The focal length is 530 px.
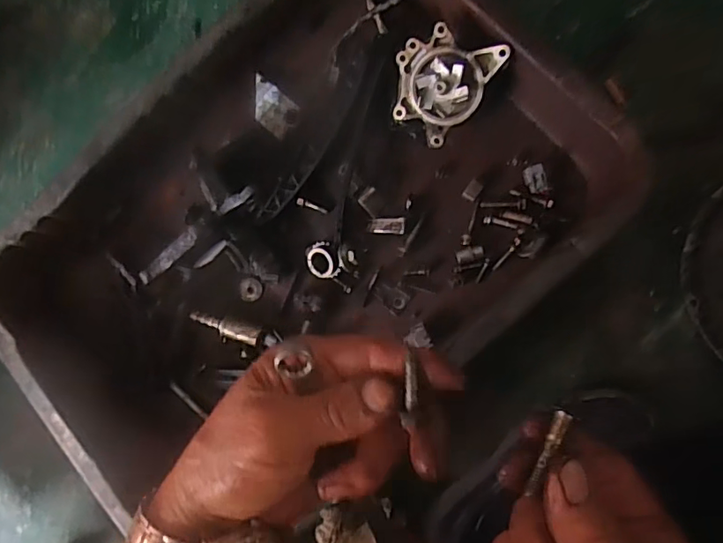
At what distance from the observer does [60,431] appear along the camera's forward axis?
55.5 centimetres

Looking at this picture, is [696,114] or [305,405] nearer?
[305,405]

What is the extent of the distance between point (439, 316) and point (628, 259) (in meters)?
0.213

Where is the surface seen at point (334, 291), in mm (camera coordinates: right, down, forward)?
(-32, 23, 625)

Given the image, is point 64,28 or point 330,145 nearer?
point 330,145

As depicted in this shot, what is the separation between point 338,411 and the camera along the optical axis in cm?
22.1

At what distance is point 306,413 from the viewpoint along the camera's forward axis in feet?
0.720

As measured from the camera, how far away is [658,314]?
1.878 feet

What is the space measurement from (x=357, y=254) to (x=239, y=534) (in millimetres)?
408

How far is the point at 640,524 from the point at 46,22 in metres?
0.840

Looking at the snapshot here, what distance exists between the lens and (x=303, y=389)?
0.769 feet

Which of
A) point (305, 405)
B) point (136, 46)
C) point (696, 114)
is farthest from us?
point (136, 46)

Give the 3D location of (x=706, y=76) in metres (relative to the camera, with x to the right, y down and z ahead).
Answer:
(0.378, -0.214, 0.582)

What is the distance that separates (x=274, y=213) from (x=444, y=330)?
0.779 ft

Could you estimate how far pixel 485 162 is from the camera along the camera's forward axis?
606 millimetres

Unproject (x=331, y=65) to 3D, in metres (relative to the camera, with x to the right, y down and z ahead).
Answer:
(-0.034, -0.236, 0.609)

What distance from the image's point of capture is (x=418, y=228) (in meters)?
0.607

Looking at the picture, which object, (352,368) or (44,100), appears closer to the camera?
(352,368)

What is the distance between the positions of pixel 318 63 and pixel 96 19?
302mm

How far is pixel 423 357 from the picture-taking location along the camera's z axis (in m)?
0.222

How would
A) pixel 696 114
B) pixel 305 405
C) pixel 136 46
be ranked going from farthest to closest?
pixel 136 46 → pixel 696 114 → pixel 305 405

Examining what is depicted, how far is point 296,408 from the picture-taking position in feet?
0.719

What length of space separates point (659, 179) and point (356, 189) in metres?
0.331
